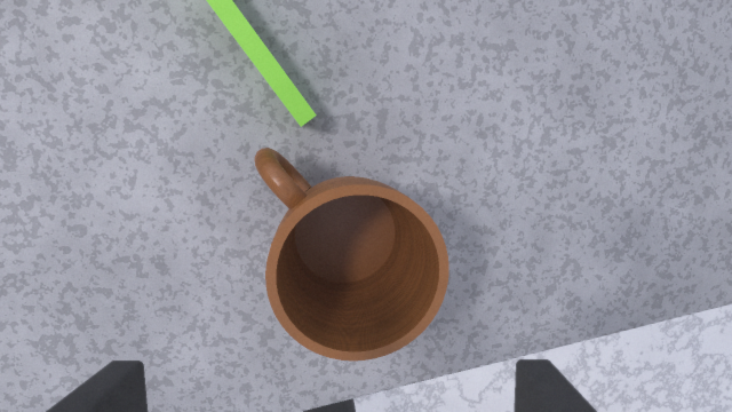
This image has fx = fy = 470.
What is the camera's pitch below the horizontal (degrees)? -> about 77°
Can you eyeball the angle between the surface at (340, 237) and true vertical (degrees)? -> about 90°
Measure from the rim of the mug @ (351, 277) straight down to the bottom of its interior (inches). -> about 2.7 inches
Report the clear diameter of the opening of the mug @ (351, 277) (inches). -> about 2.7 inches
